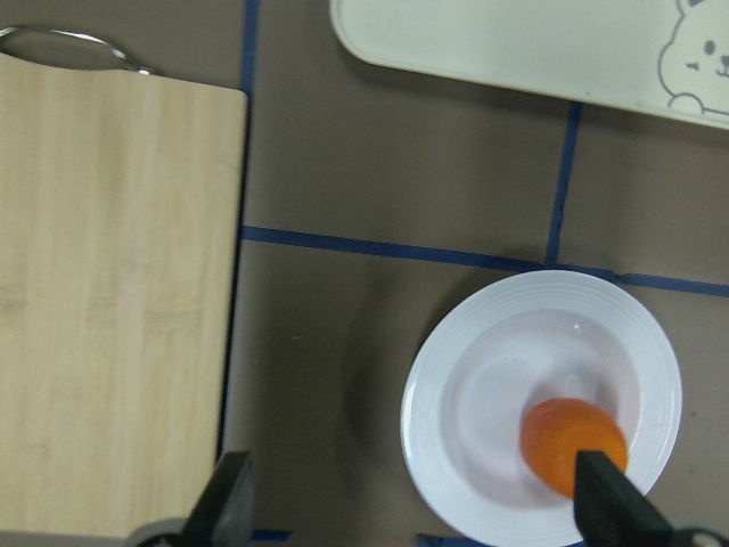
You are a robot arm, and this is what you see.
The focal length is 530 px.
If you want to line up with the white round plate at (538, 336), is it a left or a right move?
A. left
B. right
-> B
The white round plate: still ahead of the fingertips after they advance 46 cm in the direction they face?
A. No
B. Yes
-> A
